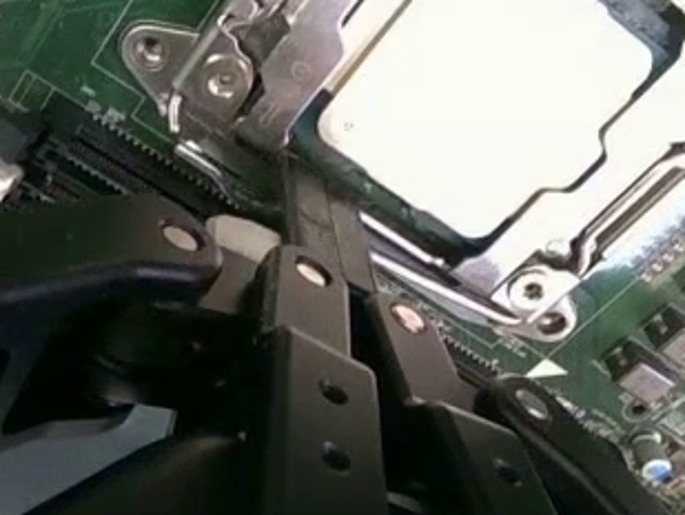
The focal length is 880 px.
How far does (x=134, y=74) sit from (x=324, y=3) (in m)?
0.036

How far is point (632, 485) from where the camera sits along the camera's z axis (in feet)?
0.375

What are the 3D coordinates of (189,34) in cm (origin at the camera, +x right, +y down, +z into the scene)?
(-2.6, -3.8, 14.6)

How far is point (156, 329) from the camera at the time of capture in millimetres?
106

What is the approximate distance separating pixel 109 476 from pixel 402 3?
0.091 meters

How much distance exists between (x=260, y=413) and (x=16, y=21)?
0.092m

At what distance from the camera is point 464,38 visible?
0.141 m

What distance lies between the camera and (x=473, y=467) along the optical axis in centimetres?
9.3

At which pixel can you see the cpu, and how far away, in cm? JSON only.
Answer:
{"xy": [491, 67], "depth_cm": 14.4}

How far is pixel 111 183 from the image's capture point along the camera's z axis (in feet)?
0.508

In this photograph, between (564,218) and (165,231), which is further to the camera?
(564,218)

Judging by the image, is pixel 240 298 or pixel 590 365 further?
pixel 590 365

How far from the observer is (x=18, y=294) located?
0.281 feet

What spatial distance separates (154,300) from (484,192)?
2.88 inches

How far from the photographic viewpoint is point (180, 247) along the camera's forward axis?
4.28 inches

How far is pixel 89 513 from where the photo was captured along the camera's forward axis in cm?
7.1

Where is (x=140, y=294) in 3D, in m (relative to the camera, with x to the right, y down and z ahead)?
(-0.024, 0.004, 0.102)

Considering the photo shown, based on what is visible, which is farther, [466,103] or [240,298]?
[466,103]
